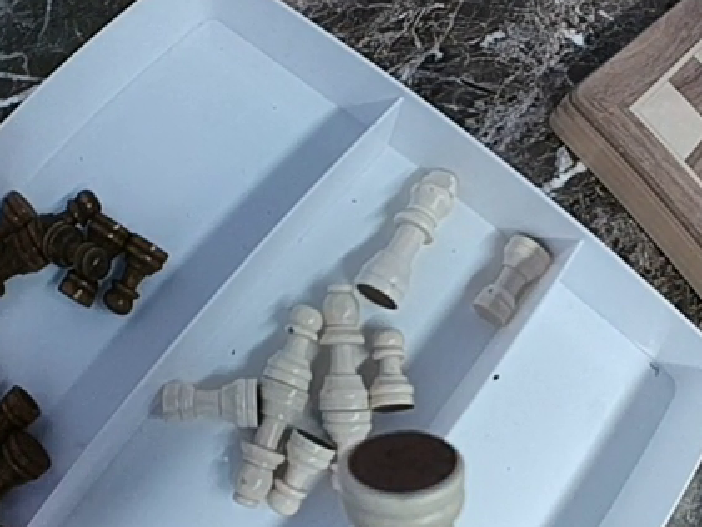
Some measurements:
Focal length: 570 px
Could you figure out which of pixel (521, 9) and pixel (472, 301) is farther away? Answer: pixel (521, 9)
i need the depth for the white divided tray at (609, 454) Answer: about 19.6 cm
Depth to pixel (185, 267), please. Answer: about 20.1 cm
